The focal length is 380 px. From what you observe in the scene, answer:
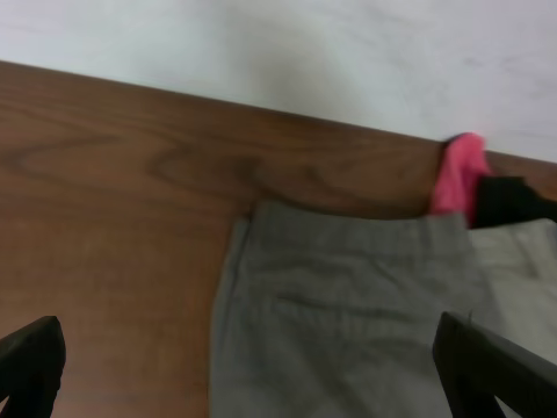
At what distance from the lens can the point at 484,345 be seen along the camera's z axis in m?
0.080

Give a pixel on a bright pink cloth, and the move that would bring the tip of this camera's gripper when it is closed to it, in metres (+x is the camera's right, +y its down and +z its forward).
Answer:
(458, 174), offset (0.219, -0.075, 0.365)

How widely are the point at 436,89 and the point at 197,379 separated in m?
0.365

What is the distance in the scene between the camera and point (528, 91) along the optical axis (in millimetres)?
407

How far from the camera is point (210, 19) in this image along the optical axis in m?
0.302

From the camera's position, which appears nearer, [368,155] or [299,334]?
[299,334]

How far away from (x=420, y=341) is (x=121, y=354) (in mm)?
271

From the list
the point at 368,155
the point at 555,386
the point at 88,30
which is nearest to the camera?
the point at 555,386

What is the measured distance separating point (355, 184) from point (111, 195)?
0.263m

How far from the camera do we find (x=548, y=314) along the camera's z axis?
13.89 inches

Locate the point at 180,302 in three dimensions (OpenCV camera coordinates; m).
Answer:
(-0.089, 0.085, 0.335)

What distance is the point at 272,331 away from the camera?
13.83 inches

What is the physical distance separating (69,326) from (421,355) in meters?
0.315

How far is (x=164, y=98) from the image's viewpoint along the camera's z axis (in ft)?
1.288

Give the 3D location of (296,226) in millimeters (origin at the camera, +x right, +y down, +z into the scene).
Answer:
(18, 19, 393)

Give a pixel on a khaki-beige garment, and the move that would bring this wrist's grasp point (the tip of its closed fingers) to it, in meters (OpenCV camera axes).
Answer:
[528, 279], offset (0.234, 0.029, 0.265)

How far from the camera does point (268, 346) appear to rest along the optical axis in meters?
0.346

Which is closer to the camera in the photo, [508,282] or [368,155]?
[508,282]

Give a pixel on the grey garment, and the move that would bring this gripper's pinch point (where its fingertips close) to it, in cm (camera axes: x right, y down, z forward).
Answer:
[344, 308], offset (7.1, 6.1, 27.4)

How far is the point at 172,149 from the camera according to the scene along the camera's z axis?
14.90 inches
